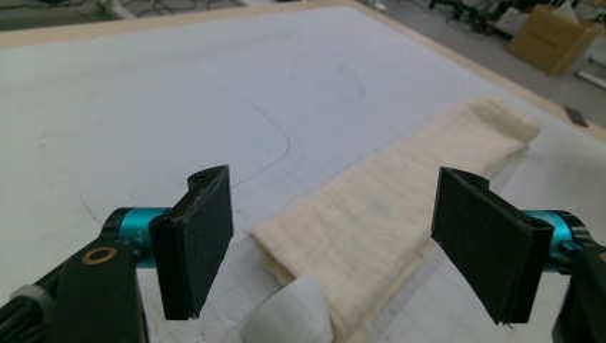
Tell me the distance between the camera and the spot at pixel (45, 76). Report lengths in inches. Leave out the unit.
9.8
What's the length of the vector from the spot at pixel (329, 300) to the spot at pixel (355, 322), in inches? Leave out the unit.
0.6
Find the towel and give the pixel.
(399, 193)
